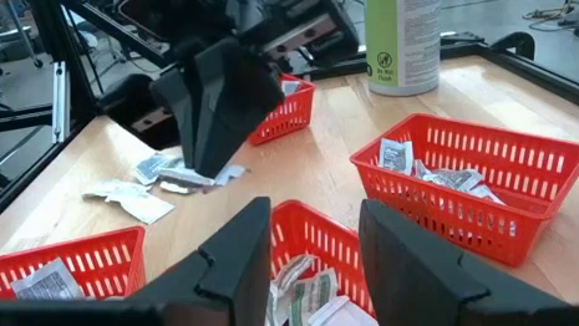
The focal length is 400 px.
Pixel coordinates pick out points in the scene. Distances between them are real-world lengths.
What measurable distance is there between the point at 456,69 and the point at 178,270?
27.58 inches

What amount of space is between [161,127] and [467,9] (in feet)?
11.681

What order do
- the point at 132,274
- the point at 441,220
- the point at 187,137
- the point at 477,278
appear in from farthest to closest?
the point at 441,220 → the point at 132,274 → the point at 187,137 → the point at 477,278

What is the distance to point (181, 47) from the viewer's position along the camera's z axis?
250 millimetres

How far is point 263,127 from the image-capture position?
20.70 inches

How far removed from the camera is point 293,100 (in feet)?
1.736

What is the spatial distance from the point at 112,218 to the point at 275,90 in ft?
0.873

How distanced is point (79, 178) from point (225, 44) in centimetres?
38.3

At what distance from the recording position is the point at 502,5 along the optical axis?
10.427 ft

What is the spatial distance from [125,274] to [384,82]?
454mm

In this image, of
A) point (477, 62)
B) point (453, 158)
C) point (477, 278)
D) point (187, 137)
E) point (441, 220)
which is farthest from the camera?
point (477, 62)

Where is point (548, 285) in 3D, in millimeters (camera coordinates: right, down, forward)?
(174, 83, 276)

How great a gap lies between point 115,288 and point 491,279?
0.302 meters

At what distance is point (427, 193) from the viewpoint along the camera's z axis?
32.2 cm

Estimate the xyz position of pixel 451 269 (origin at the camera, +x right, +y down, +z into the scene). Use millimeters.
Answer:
(27, 18, 69)

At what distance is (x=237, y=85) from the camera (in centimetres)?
24.1

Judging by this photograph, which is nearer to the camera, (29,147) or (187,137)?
(187,137)

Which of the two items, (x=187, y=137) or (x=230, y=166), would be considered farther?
(x=230, y=166)

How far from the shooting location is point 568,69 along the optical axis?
2094mm

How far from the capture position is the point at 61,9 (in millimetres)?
665

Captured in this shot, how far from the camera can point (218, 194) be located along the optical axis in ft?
1.441

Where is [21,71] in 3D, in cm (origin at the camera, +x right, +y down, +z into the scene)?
(-244.4, -83.5, 359.5)
